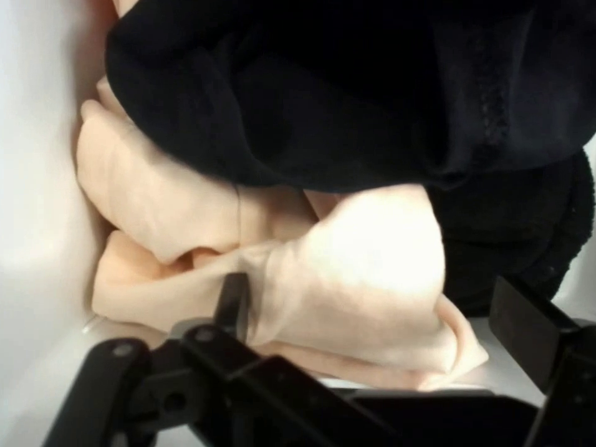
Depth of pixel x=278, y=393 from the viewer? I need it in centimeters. 8.6 centimeters
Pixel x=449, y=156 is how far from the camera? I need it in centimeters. 12.5 centimeters
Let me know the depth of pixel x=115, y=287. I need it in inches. 7.3 inches
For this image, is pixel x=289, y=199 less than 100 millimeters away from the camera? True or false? false
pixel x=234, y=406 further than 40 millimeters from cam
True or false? true
